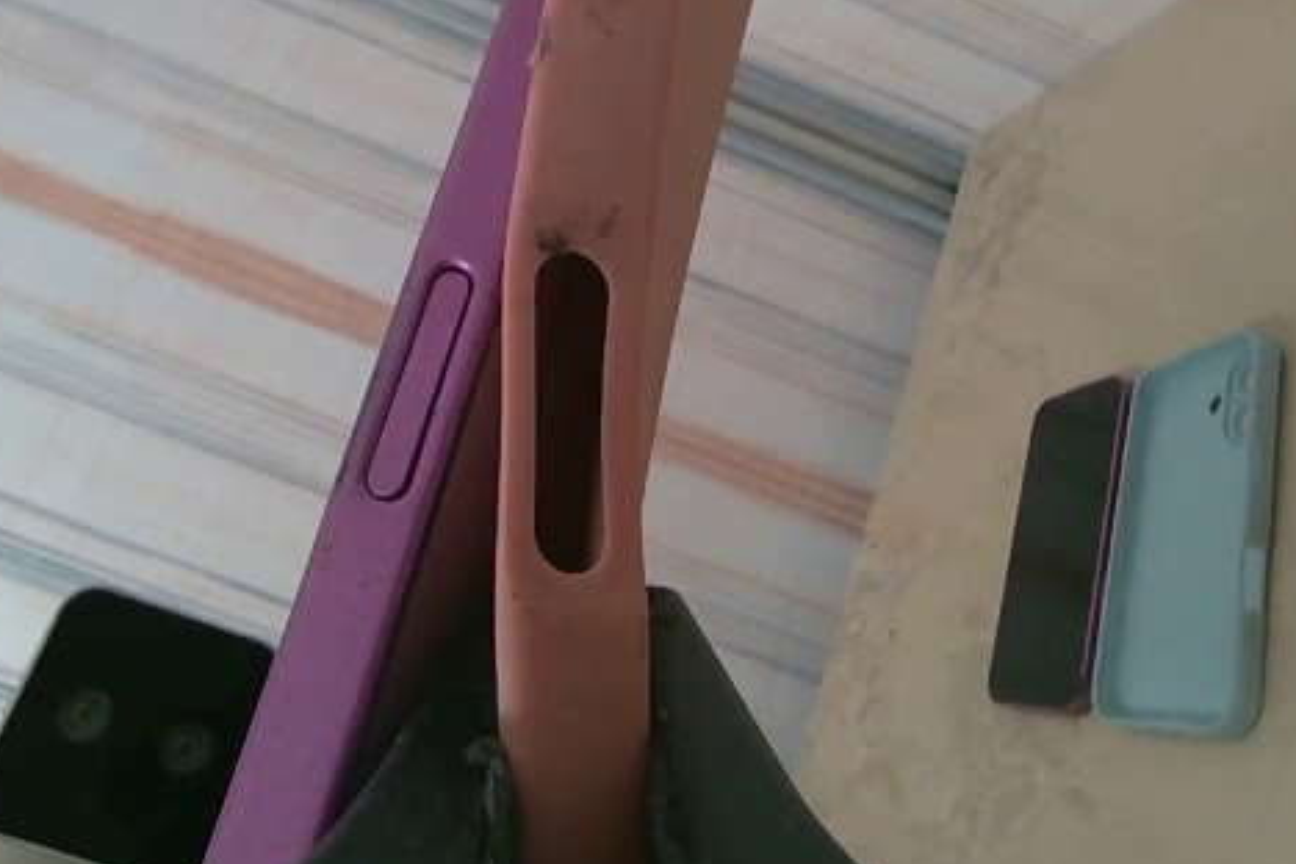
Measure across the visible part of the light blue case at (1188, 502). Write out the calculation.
Actual size ≈ 15.2 cm
Endpoints: (1174, 733), (1198, 349)
Size in pixels = √((1198 - 1174)² + (733 - 349)²) = 385 px
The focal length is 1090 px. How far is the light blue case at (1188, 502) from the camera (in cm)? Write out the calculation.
Distance = focal length × actual size / size in pixels = 1090 × 15.2 / 385 = 43.0 cm
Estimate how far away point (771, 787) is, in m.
0.068
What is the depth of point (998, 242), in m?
0.683
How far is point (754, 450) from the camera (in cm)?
77.5
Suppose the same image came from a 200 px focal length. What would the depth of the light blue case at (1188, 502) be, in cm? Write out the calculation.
Distance = focal length × actual size / size in pixels = 200 × 15.2 / 385 = 7.9 cm
